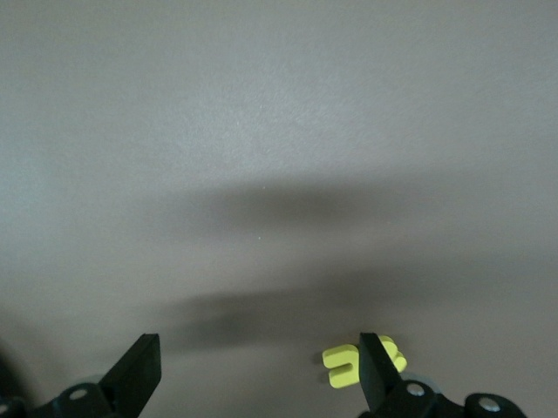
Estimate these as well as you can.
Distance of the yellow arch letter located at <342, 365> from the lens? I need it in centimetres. 21.7
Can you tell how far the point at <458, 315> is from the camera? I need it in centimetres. 21.2
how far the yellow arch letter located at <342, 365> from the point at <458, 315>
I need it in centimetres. 8.0
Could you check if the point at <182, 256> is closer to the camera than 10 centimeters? no
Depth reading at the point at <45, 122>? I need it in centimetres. 19.8
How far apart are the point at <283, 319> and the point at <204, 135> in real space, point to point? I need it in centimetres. 12.3
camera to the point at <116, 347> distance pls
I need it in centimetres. 21.8
